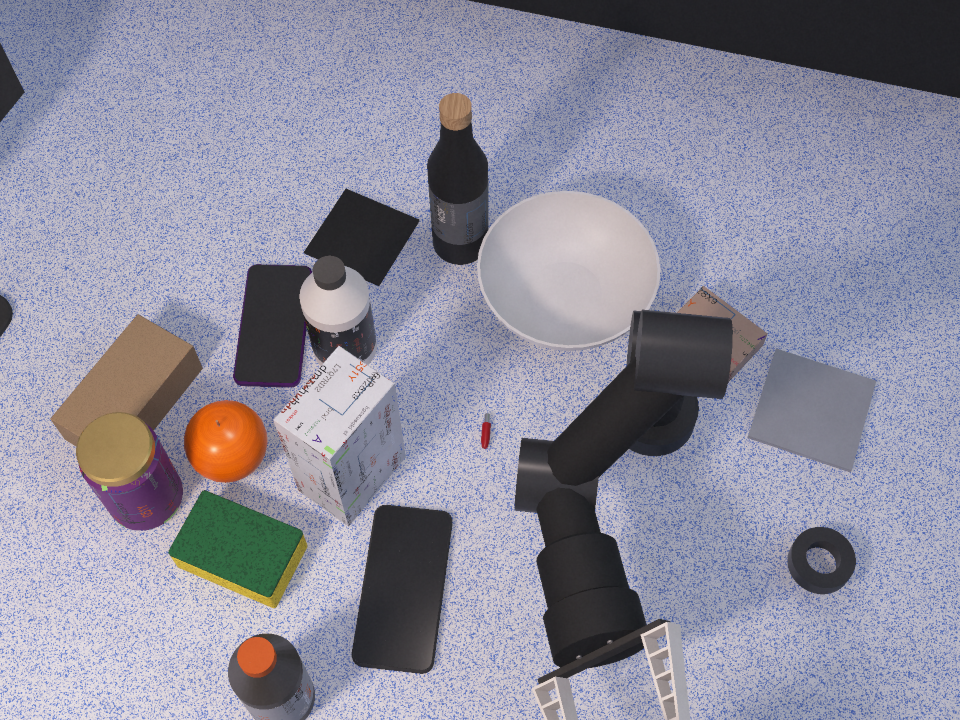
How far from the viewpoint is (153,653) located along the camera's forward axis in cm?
121.6

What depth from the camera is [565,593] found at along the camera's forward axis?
1.094m

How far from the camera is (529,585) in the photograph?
1.243m

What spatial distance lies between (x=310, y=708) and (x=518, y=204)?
1.788ft

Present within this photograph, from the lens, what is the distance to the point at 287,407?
1145mm

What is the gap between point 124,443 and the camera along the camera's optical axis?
1.176m

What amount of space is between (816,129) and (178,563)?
2.741 ft

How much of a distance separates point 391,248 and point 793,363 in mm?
436

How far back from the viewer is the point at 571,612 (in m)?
1.078

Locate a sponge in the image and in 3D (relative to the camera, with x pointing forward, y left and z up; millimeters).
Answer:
[238, 548], at (1220, 223, -174)

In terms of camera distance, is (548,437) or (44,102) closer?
(548,437)

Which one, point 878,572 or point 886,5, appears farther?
point 886,5

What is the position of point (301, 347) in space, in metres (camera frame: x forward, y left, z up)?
(1.352, 0.183, 0.013)

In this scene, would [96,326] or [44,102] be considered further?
[44,102]

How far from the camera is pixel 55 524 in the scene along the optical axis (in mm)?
1275

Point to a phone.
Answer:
(402, 589)

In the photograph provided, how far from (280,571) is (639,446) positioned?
14.30 inches

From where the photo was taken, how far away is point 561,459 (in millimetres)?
1140

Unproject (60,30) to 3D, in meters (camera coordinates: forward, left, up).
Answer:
(1.556, 0.494, 0.388)
